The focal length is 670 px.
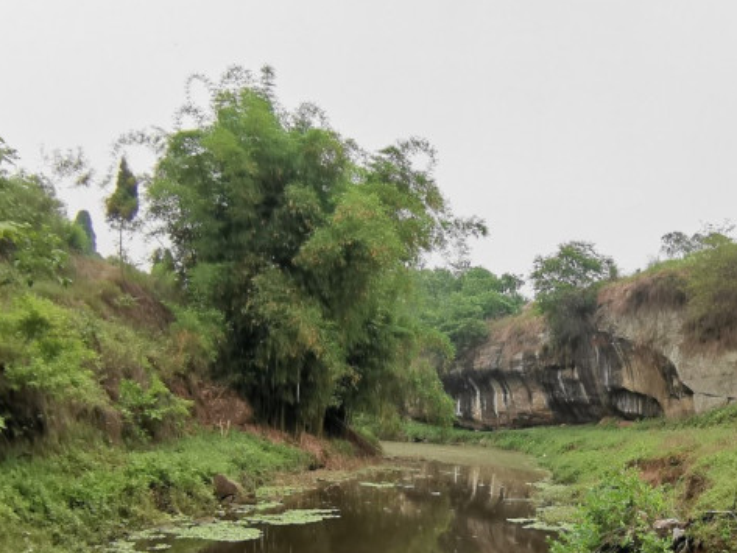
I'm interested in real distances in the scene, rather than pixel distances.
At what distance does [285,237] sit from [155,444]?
5.99 m

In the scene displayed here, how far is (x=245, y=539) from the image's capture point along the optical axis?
9841 millimetres

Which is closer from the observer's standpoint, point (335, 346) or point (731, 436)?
point (731, 436)

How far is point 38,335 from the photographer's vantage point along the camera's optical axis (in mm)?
10196

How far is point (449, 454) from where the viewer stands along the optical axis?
27125mm

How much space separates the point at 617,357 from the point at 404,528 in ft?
60.4

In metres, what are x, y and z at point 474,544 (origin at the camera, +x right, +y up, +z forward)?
(1.72, -4.30, 10.38)

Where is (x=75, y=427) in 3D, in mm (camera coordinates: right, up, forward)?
(-3975, -2219, 10845)

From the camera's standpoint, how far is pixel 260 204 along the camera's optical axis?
17508 millimetres

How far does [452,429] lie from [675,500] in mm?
28218

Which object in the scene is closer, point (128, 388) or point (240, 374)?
point (128, 388)

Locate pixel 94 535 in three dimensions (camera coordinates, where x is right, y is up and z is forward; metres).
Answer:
(-3.27, -3.29, 9.35)

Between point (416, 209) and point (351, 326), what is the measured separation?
3614 millimetres

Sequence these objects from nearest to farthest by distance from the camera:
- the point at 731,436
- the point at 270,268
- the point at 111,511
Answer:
the point at 111,511 < the point at 731,436 < the point at 270,268

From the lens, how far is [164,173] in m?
17.5

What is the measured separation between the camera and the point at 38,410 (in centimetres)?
1003

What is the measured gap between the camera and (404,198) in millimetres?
18398

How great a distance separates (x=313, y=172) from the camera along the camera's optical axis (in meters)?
17.8

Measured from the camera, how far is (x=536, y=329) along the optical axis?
3327 centimetres

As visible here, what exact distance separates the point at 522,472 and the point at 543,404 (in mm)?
13118

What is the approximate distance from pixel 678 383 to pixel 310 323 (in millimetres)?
14486

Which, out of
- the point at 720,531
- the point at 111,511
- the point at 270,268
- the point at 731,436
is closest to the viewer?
the point at 720,531
